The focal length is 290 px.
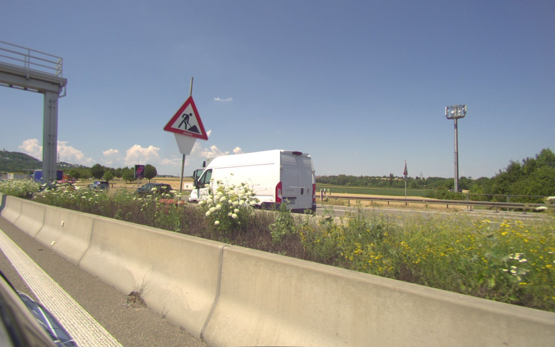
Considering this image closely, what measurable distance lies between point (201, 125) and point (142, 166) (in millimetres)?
55610

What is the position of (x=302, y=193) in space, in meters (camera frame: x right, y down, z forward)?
(0.82, 0.55, 7.94)

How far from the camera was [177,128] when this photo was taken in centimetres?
702

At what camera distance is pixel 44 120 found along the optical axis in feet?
46.3

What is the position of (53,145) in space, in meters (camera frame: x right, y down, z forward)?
(-10.85, -1.28, 14.27)

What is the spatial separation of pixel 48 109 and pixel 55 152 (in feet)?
6.84

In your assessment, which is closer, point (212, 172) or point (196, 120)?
point (196, 120)

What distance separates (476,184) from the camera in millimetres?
74346

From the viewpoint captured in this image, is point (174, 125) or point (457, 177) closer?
point (174, 125)

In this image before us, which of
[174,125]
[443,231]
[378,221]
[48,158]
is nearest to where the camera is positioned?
[174,125]

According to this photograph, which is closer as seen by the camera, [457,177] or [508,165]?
[508,165]

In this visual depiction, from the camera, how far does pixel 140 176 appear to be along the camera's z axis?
57031 mm

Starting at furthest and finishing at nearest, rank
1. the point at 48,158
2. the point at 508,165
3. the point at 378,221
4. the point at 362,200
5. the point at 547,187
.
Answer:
the point at 508,165, the point at 547,187, the point at 48,158, the point at 378,221, the point at 362,200

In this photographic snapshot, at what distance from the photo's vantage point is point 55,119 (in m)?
14.4

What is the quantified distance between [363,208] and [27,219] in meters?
9.91

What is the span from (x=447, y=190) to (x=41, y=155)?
3240 inches

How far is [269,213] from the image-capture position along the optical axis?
8623mm

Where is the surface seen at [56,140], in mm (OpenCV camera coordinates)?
(-10813, -1564, 14365)

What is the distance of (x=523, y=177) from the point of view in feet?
108

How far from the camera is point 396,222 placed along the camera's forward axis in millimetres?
12293

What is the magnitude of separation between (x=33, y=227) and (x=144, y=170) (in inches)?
2108

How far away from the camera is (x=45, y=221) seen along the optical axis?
713 cm

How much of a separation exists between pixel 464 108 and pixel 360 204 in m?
87.3
